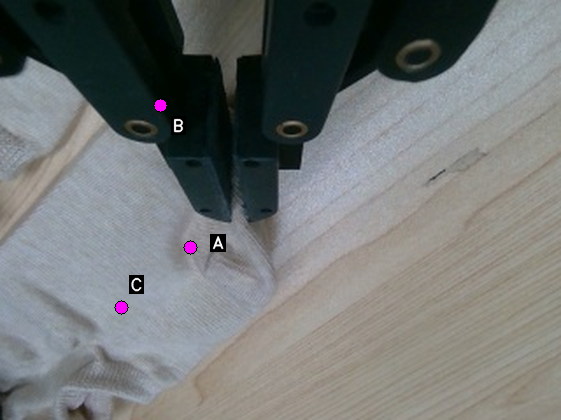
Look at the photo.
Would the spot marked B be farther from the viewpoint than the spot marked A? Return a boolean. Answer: False
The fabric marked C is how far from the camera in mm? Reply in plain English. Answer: 129 millimeters from the camera.
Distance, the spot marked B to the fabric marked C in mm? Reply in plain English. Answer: 89 millimeters
